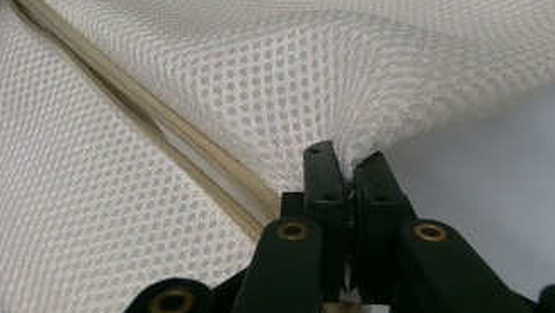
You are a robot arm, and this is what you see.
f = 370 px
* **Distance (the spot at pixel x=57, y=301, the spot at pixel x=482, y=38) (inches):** 7.6
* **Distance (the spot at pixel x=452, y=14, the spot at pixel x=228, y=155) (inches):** 5.4
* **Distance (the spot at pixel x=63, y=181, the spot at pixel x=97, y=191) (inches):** 0.8
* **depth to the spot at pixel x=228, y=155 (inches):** 4.8
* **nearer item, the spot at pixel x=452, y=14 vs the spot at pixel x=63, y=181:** spot at pixel x=63, y=181
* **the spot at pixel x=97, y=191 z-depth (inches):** 5.5
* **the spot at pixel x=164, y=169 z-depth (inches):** 5.3
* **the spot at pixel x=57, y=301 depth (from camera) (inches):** 4.7
